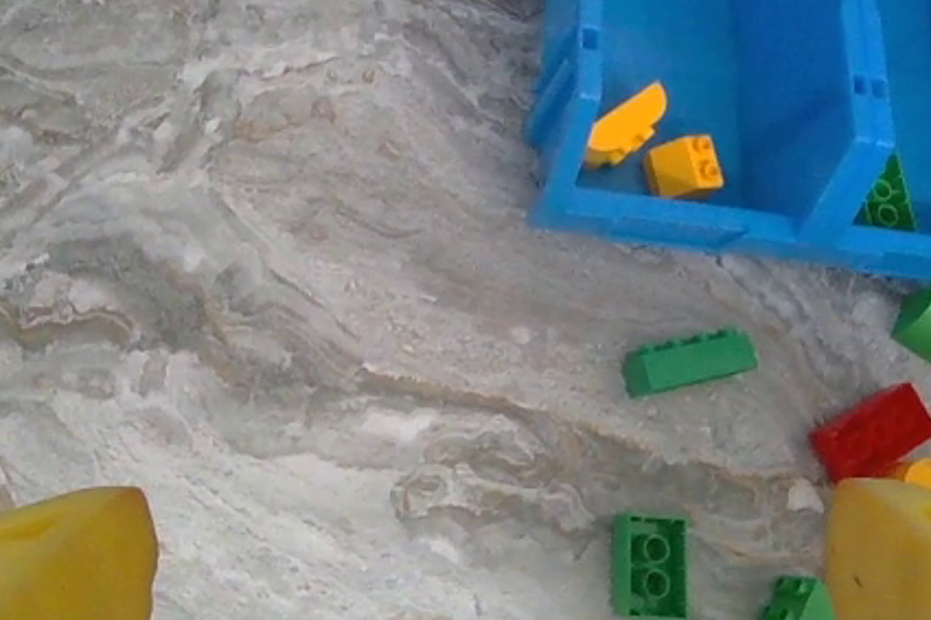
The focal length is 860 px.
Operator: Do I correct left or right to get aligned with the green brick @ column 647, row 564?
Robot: right
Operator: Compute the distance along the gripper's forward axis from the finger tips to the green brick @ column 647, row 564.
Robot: 23.8 cm
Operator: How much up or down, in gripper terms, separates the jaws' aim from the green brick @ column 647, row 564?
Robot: down by 26.8 cm
